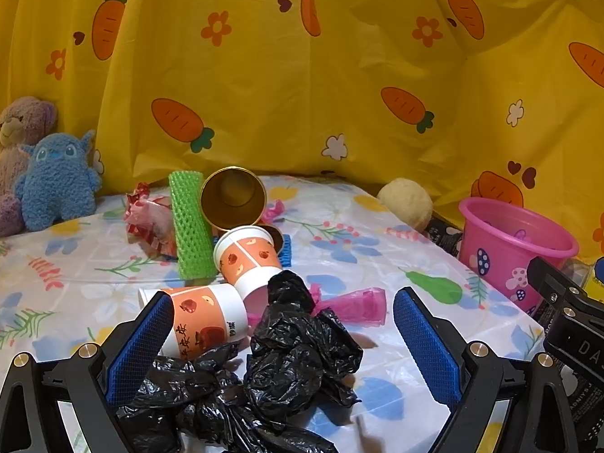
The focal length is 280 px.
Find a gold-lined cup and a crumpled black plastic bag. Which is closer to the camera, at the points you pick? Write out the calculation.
Gold-lined cup: pixel (233, 197), depth ≈ 32.1 cm
Crumpled black plastic bag: pixel (260, 396), depth ≈ 13.0 cm
Compare the depths: 13.0 < 32.1
Closer: crumpled black plastic bag
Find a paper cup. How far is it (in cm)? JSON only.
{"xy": [202, 323], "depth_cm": 19.1}
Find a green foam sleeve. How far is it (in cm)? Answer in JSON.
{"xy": [190, 228], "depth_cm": 28.4}
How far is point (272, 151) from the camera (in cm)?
58.8
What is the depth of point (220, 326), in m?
0.199
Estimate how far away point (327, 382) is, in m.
0.157
